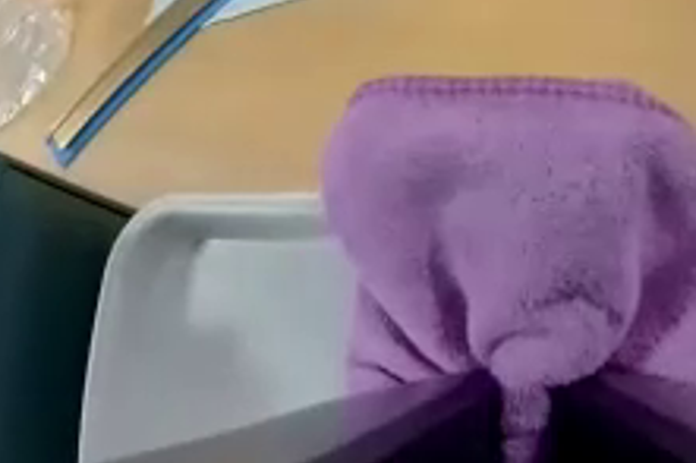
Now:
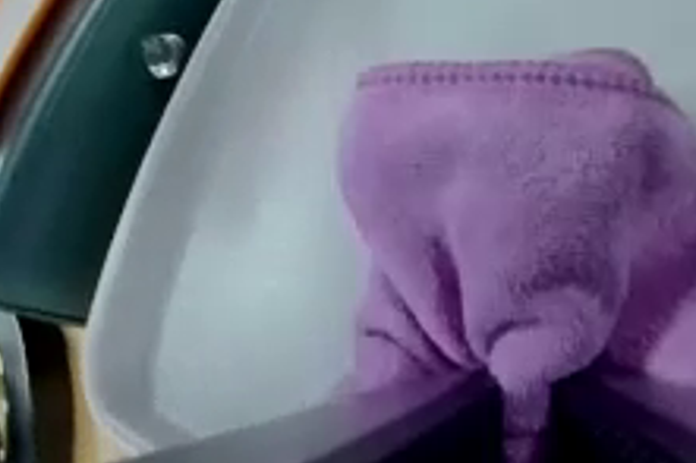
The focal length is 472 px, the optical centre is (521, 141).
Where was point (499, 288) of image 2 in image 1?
moved
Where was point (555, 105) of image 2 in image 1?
moved
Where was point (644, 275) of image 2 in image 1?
moved
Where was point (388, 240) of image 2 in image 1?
moved
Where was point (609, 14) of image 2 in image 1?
out of view
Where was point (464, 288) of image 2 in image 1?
moved
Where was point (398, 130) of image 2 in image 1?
moved
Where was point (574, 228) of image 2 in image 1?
moved
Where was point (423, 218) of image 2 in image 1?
moved
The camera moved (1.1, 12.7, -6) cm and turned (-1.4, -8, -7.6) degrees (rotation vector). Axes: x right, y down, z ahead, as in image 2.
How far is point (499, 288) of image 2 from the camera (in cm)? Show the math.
Match in image 1: it moved, so can't triangulate
Depth ≈ 8.8 cm
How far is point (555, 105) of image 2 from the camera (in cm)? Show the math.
Match in image 1: it moved, so can't triangulate
Depth ≈ 9.7 cm
